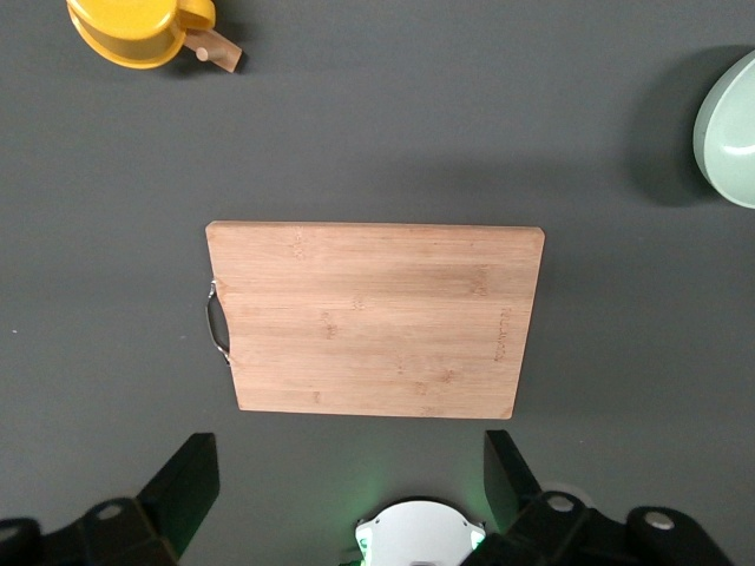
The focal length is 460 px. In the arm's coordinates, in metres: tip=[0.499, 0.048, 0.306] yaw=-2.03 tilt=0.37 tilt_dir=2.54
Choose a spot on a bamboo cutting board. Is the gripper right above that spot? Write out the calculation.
Bamboo cutting board: at (355, 318)
Going straight down, the gripper lands at: (387, 211)
Offset right in the image: about -0.035 m
Offset up in the image: about -0.115 m
Image right, in the arm's axes = (cos(yaw), sin(yaw)) = (cos(-2.03), sin(-2.03)) = (-0.443, -0.896)
Image up, in the arm's axes = (-sin(yaw), cos(yaw)) = (0.896, -0.443)
Move = offset right * image right + offset up * image up = -0.035 * (-0.443, -0.896) + (-0.115) * (0.896, -0.443) = (-0.088, 0.082) m
Goal = tip + move = (0.499, 0.048) + (-0.088, 0.082) = (0.411, 0.130) m
Length of the move = sqrt((-0.088)^2 + 0.082^2) = 0.120 m
Lined up (within 0.02 m)? 0.120 >= 0.02, so no
